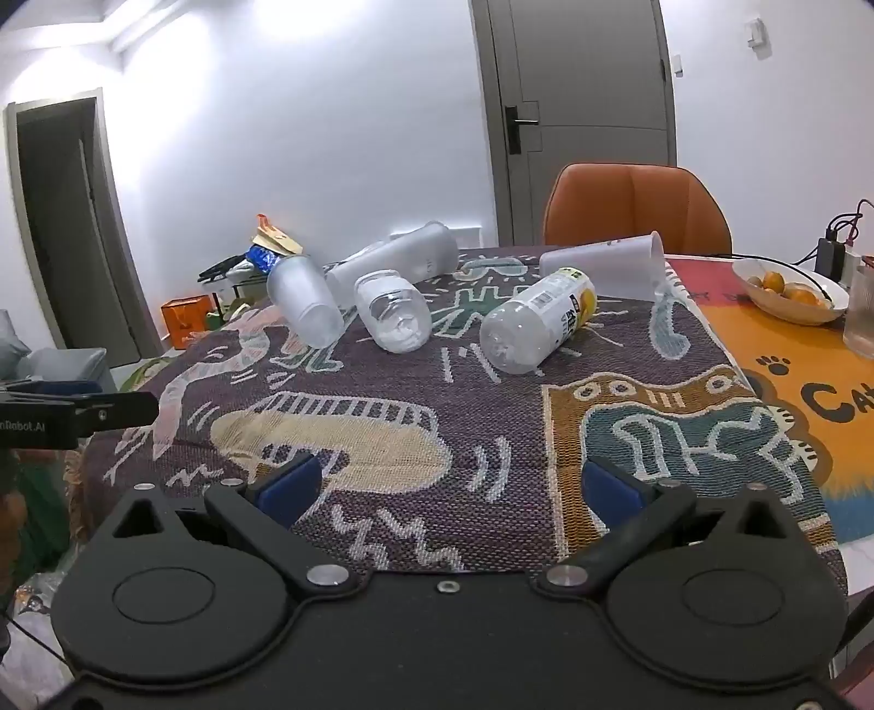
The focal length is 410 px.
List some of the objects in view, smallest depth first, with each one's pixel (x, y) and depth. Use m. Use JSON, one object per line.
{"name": "patterned woven tablecloth", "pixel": [432, 457], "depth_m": 0.275}
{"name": "clear plastic bottle", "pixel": [516, 336], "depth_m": 0.335}
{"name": "clear plastic bottle", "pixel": [397, 317], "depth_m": 0.394}
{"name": "orange fruit", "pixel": [773, 280], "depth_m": 0.427}
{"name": "clear plastic bottle", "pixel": [298, 288], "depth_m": 0.458}
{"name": "clear plastic bottle", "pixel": [431, 250], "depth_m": 0.563}
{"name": "brown leather chair", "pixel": [588, 203], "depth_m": 0.860}
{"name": "gray door", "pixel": [579, 81], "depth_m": 1.431}
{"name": "orange box", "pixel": [183, 318], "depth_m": 2.270}

